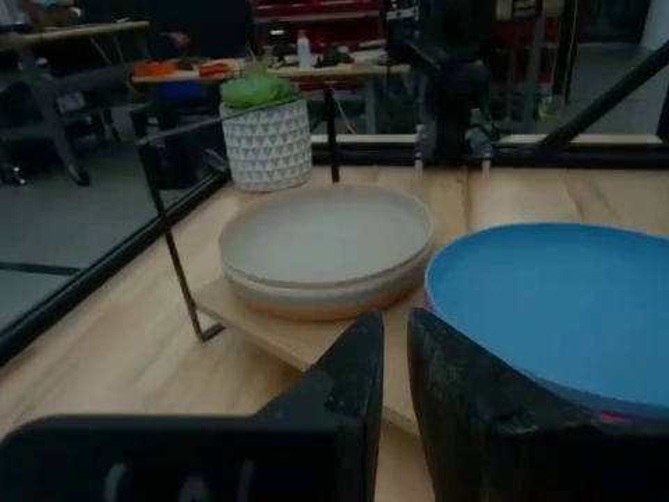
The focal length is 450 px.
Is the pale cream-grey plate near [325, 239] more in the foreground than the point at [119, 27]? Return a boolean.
True
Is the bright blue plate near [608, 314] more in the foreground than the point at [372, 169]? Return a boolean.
True
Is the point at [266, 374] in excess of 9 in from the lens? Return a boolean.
True
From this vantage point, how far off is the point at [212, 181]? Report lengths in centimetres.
76.6
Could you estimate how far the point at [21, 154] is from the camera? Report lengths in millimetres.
3974
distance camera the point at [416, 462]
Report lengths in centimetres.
28.4
